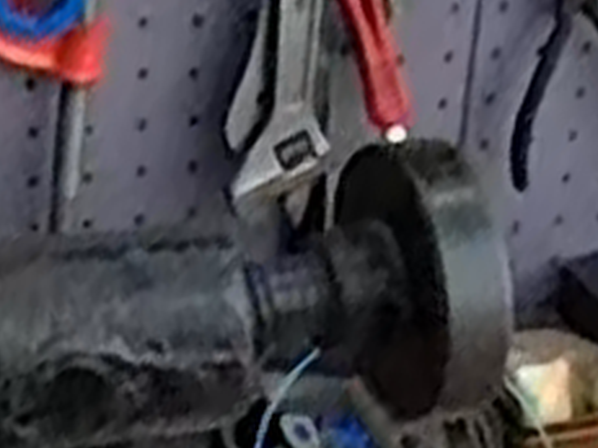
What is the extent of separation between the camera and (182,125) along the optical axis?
0.998 meters

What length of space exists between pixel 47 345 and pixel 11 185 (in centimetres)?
66.2

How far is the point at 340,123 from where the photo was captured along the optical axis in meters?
0.975

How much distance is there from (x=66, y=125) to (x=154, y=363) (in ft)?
2.101

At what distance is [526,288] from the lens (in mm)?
1134

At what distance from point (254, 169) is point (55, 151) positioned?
0.359ft

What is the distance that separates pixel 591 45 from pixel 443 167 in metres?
0.697

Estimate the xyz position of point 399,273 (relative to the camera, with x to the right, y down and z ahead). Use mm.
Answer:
(21, 10, 367)

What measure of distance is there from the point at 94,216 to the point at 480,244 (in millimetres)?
670

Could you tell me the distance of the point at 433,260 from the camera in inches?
13.85

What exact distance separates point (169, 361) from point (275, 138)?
648mm

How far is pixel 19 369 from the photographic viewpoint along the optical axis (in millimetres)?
328

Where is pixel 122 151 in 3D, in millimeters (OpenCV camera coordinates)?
(-97, -40, 998)

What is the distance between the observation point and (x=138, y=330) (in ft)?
1.102

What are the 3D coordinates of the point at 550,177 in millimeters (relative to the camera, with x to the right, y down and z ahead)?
(156, -29, 1095)

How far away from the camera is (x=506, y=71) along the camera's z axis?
104.0 centimetres

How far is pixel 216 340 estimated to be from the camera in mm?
340

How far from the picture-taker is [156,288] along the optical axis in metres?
0.339
